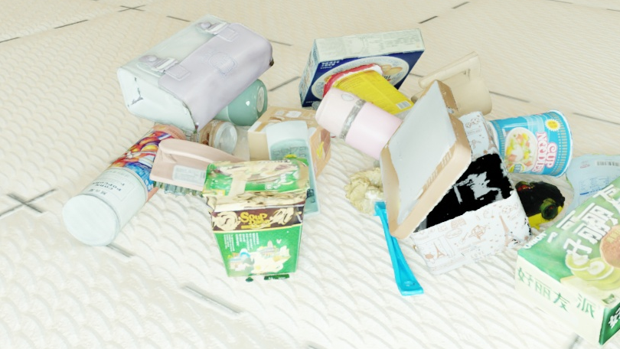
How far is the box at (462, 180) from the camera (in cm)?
81.6
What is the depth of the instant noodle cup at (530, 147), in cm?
98.2
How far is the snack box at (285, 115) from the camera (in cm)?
101.3
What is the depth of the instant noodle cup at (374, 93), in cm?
109.0
